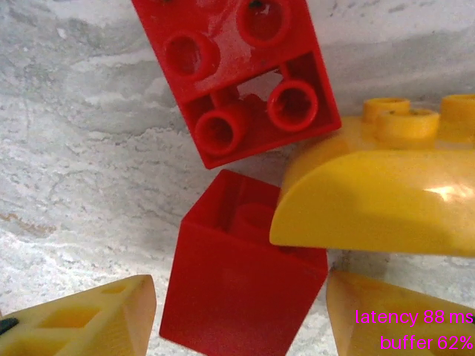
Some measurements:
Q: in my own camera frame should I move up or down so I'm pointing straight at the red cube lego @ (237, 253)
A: I'd say up.
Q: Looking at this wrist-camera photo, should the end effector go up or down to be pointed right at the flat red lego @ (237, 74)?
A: Looks like up.
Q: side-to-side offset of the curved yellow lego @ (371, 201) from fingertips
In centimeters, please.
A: Should be 2.1 centimeters to the right.
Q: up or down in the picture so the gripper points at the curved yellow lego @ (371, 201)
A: It's up.
